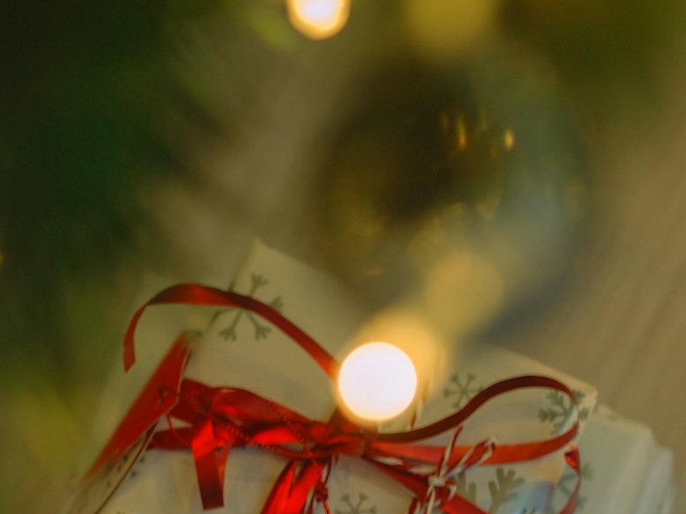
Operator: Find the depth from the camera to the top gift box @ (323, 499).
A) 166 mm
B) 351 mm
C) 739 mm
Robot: B
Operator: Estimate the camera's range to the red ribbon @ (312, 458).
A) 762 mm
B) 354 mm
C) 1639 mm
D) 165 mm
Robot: B
